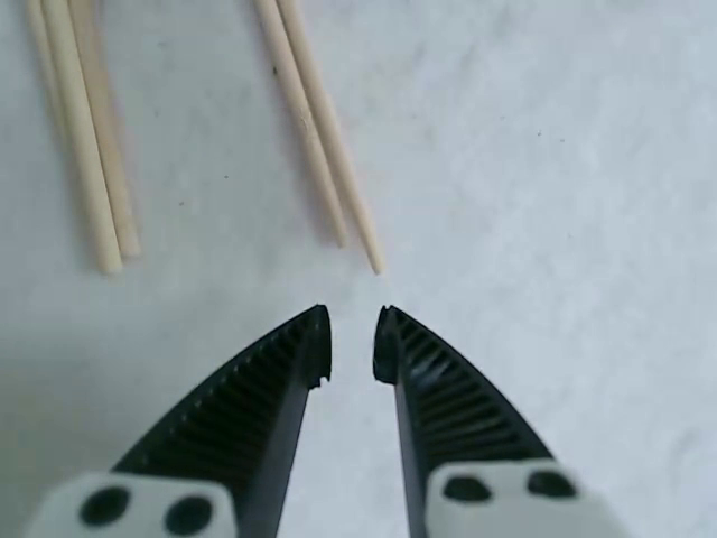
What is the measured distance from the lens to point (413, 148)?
0.546 feet

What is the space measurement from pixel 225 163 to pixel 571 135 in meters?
0.119

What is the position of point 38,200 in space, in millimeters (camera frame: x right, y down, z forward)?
(-94, -20, 143)

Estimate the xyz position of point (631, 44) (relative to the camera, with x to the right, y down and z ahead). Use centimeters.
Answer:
(9.4, -8.2, 18.3)

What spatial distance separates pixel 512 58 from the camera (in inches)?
6.82

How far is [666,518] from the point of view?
0.205m

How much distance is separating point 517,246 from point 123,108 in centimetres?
13.2

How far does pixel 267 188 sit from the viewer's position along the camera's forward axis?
15.9 cm

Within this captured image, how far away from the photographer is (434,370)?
4.24 inches

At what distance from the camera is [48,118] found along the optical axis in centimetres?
14.3

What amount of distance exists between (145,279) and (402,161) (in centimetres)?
8.8

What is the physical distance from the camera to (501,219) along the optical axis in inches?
6.84

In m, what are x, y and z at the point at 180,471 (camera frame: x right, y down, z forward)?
(-0.031, 0.033, 0.083)

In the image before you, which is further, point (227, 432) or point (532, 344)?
point (532, 344)

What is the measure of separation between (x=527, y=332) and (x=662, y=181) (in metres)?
0.077

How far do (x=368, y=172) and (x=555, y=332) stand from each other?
87 mm

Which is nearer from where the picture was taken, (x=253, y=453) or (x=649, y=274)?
(x=253, y=453)

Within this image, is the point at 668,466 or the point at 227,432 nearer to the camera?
the point at 227,432

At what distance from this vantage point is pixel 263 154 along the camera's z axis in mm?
158

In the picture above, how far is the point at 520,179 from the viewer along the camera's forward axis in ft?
0.574

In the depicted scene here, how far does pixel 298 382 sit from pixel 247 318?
2.04 inches
